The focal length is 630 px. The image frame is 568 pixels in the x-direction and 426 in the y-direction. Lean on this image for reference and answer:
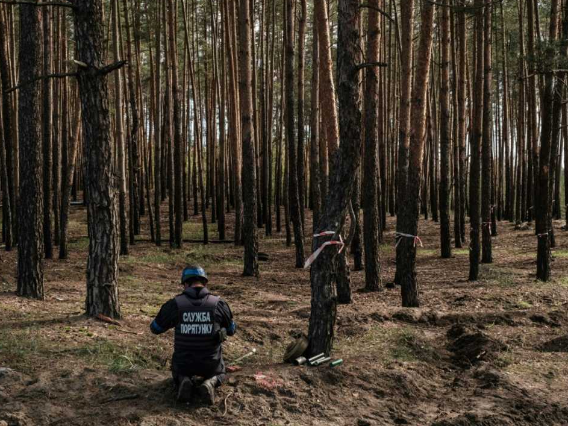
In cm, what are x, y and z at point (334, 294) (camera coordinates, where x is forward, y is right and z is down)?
(602, 48, 78)

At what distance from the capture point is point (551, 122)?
1183cm

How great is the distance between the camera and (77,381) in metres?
5.32

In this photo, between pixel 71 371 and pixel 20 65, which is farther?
pixel 20 65

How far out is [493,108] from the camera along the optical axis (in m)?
38.3

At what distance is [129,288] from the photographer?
10592mm

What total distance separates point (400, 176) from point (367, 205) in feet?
2.33

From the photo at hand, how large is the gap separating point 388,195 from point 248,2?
14897 millimetres

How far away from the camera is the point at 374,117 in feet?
34.9

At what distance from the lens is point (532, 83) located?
635 inches

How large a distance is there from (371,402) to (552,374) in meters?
2.13

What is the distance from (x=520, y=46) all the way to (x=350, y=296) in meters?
12.5

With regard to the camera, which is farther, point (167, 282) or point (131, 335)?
point (167, 282)

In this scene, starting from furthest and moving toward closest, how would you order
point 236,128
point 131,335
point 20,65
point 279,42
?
point 279,42
point 236,128
point 20,65
point 131,335

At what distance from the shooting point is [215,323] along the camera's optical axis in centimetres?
504

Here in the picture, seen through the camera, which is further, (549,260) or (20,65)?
(549,260)

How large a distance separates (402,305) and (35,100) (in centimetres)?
582

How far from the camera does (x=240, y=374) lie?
18.3 feet

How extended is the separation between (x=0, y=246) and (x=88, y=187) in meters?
9.73

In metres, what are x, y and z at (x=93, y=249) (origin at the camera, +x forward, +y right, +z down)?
(7.09, -2.16, 0.42)

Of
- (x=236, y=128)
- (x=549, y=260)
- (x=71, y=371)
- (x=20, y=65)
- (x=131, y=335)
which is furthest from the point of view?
(x=236, y=128)

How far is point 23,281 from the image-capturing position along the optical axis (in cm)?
839

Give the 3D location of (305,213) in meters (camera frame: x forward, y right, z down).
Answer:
(25.27, 0.87, 0.03)
